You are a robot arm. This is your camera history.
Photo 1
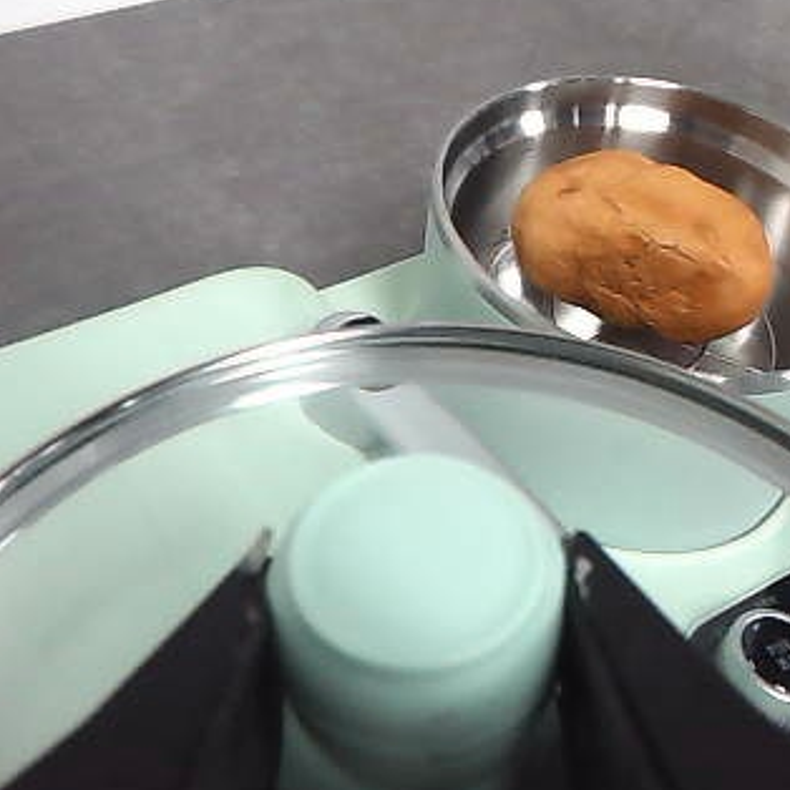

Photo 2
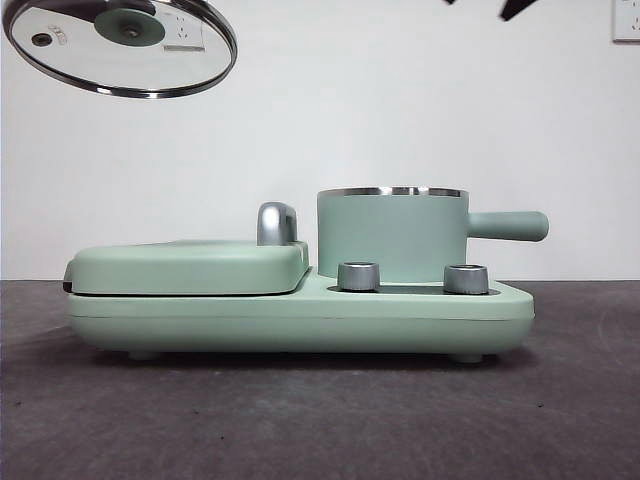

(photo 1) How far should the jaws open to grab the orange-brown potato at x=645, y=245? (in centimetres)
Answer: ~5.9 centimetres
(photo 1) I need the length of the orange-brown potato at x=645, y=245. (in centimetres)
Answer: ~9.2 centimetres
